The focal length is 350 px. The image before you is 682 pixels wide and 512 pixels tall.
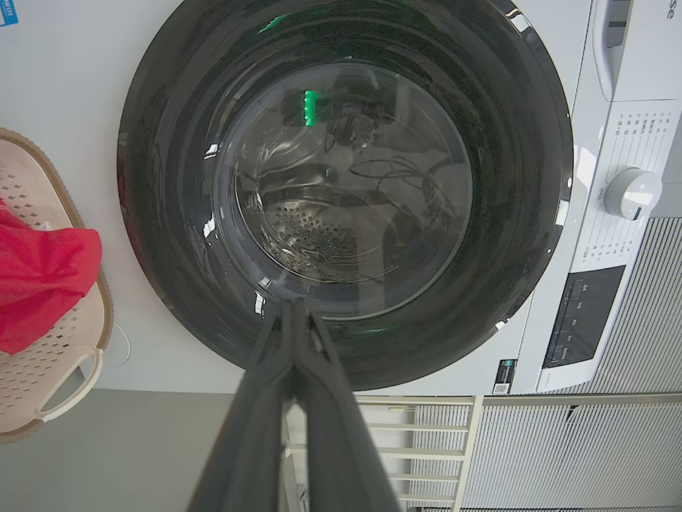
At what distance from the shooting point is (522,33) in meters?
0.30

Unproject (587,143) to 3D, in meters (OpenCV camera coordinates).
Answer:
(0.249, -0.114, 0.373)

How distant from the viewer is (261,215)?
41.3cm

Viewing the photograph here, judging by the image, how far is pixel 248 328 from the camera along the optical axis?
43.2 cm

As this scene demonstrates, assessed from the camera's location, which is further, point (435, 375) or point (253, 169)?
point (435, 375)

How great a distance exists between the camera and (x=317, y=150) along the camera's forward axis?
38.5 centimetres

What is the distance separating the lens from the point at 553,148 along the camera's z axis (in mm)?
334

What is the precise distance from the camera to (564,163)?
343 mm

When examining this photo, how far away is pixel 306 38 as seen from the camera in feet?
1.03

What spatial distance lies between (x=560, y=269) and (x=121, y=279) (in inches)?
21.63

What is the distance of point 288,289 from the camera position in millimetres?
449

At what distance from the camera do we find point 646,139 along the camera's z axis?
375mm

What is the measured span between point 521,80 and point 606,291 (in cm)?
30.5

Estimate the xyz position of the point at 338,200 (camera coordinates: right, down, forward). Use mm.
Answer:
(-4, -65, 408)

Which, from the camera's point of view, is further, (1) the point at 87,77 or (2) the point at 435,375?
(2) the point at 435,375

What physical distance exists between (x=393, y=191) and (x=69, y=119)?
367mm

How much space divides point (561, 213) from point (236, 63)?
1.136 ft

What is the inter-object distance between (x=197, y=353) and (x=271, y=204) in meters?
0.25

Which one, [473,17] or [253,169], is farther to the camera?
[253,169]

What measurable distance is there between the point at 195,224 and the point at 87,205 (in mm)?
144

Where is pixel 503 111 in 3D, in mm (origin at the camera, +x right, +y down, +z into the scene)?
(142, -128, 319)
